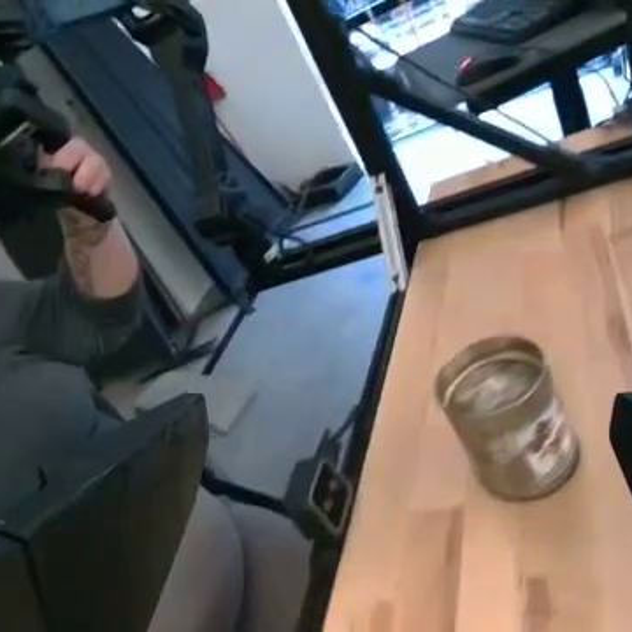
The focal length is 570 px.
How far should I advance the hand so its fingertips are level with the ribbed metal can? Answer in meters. 0.255 meters
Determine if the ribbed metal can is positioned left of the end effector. no
